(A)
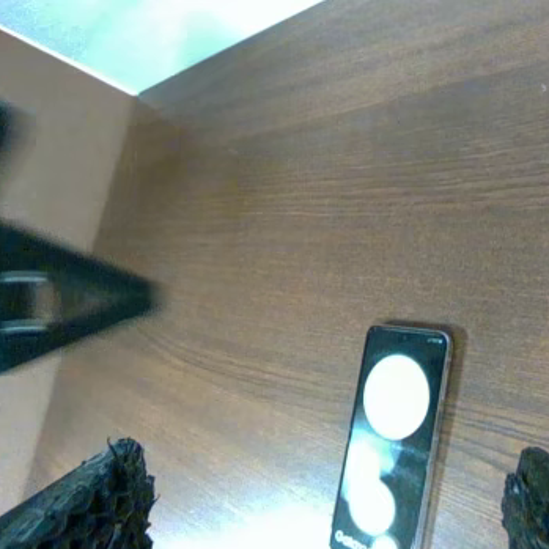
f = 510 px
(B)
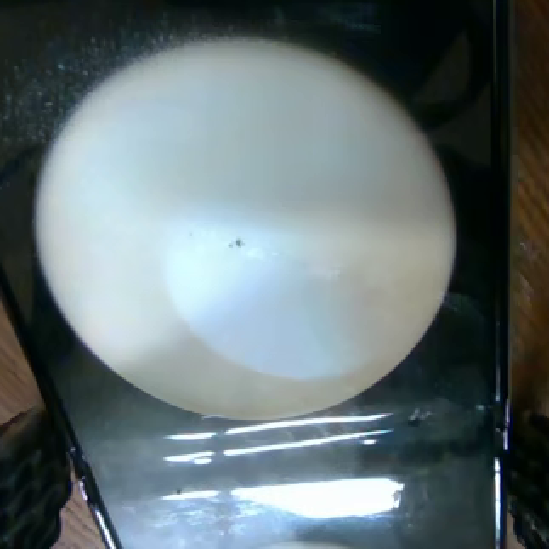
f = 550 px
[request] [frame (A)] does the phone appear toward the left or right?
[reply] Right
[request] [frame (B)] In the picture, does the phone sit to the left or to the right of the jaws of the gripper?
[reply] Left
